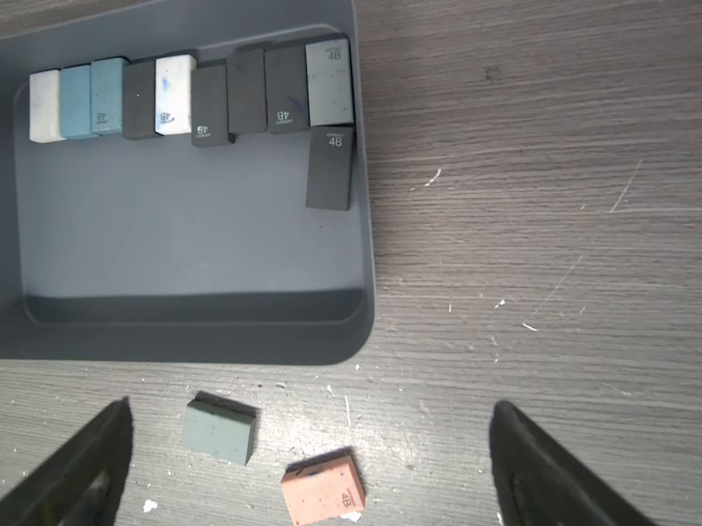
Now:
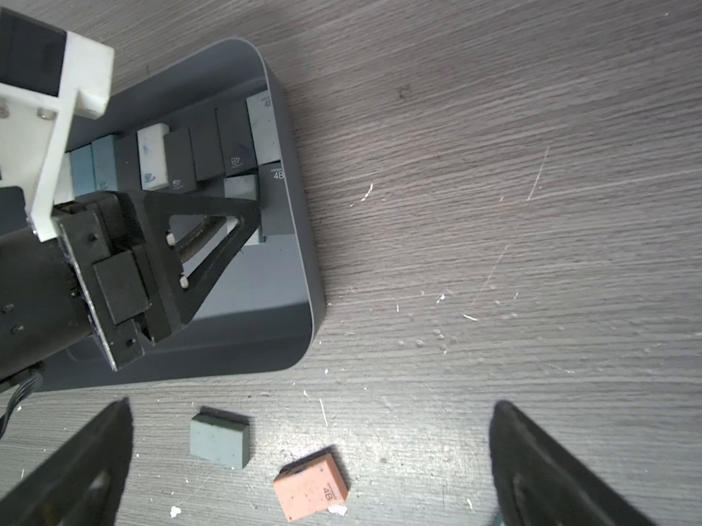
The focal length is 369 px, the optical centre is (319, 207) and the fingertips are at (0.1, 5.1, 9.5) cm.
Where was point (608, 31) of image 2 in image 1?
out of view
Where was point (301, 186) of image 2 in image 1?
[365, 158]
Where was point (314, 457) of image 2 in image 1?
[330, 458]
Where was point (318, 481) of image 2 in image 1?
[336, 486]
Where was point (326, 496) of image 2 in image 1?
[343, 502]
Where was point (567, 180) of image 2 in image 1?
[655, 197]
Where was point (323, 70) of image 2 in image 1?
[400, 31]
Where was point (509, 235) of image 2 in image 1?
[584, 246]
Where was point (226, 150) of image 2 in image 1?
[272, 101]
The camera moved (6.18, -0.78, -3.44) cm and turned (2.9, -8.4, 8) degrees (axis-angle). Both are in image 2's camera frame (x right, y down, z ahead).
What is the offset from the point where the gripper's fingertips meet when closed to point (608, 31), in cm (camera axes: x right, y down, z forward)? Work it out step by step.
In image 1: out of view, so can't triangulate
Depth by eye ≈ 18.6 cm
Right of the camera ≈ 14.7 cm
Down from the camera ≈ -8.3 cm
Offset = (right, down, depth) − fingertips = (14.7, -8.3, 18.6) − (0.1, 5.1, 9.5) = (14.6, -13.4, 9.1) cm
Between the fingers? no
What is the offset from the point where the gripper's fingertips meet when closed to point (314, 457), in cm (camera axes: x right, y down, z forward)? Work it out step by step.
In image 1: (330, 458)
Lens distortion: small
Without the rotation = (330, 458) rotated by (-2.9, 8.4, -8) degrees = (425, 484)
Shift in x = 425 − 314 = 111 px
Pixels from centre = 425 − 319 = 106 px
Depth = (focal length × move right − pixels from centre × move ahead) / shift = (369 × 6.18 − 106 × (-3.44)) / 111 = (2280.42 − (-364.64)) / 111 = 2645.06 / 111 = 23.8 cm
Right of the camera ≈ -0.3 cm
Down from the camera ≈ 15.1 cm
Offset = (right, down, depth) − fingertips = (-0.3, 15.1, 23.8) − (0.1, 5.1, 9.5) = (-0.4, 10.0, 14.3) cm
Between the fingers? no
